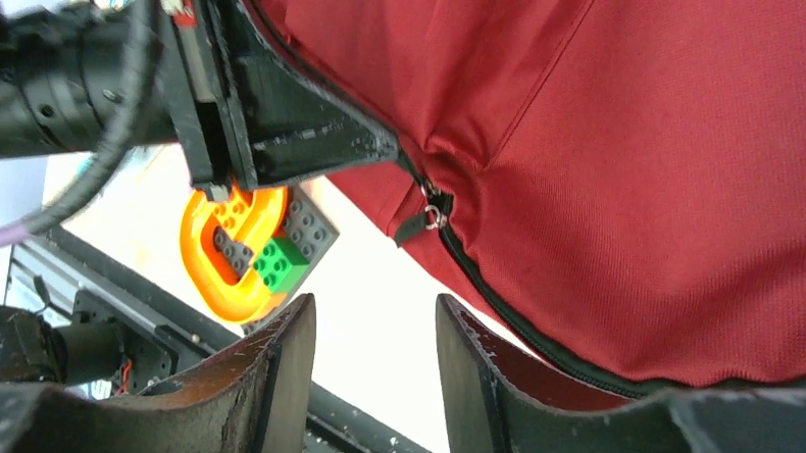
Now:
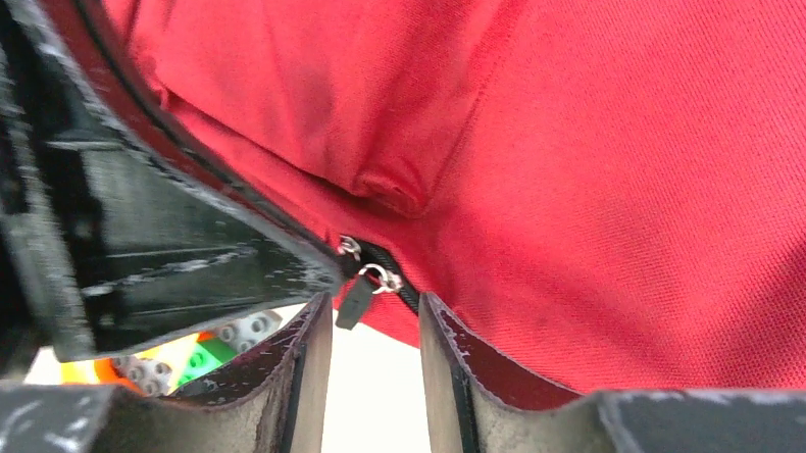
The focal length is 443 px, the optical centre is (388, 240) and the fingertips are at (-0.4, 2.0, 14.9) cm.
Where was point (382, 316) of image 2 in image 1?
[426, 245]
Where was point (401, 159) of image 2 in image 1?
[470, 121]
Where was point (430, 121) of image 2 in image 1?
[496, 91]
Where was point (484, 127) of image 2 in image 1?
[541, 103]
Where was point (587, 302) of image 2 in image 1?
[575, 262]
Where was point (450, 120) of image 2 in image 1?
[514, 93]
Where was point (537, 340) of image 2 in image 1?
[519, 282]
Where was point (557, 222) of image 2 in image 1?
[575, 197]
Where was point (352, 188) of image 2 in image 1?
[424, 147]
